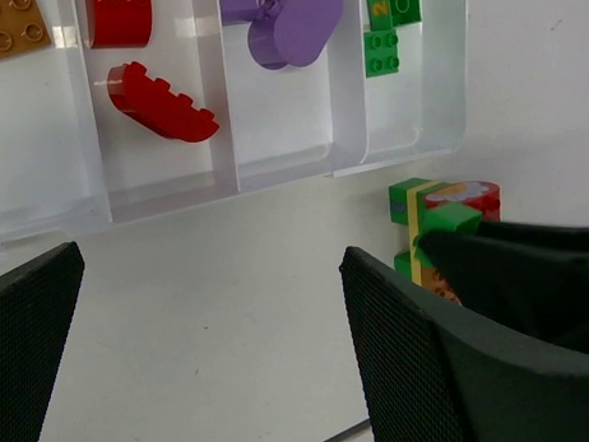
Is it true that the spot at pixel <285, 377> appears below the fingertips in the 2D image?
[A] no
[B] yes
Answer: [B] yes
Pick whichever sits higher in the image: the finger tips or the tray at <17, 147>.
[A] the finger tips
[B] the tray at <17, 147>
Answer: [B] the tray at <17, 147>
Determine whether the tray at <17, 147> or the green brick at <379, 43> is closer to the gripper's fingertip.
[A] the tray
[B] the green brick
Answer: [A] the tray
